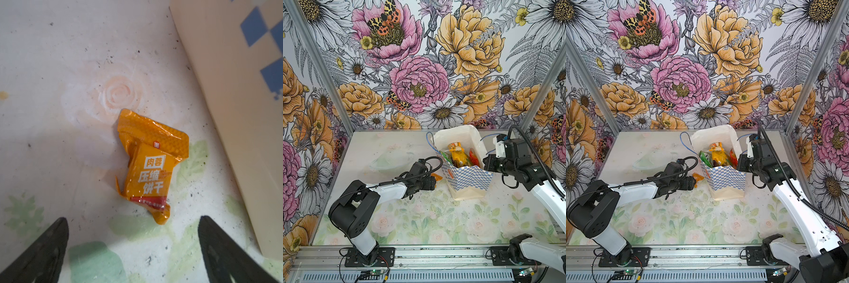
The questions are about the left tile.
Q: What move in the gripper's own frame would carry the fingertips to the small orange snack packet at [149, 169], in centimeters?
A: Right 1.2 cm, then up 1.4 cm, then forward 3.4 cm
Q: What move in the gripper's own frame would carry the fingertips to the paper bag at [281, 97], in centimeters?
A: Right 7.1 cm, then up 6.9 cm, then forward 1.3 cm
